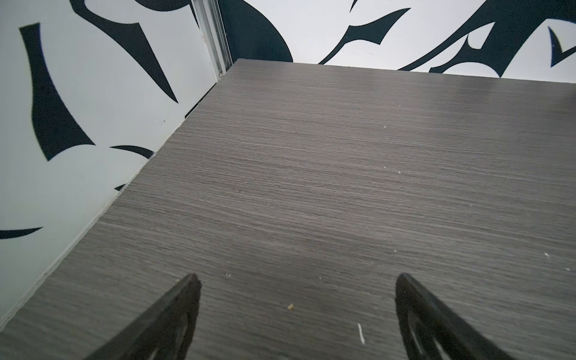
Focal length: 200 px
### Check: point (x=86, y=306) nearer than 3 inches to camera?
No

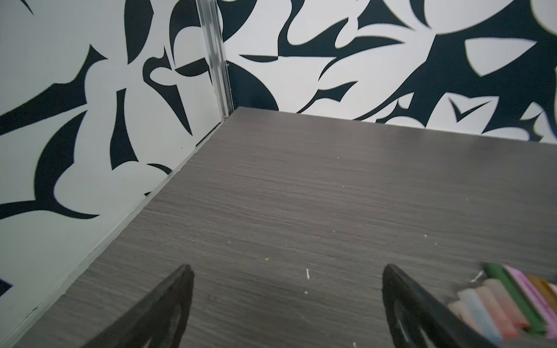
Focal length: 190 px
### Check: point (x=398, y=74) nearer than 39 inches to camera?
Yes

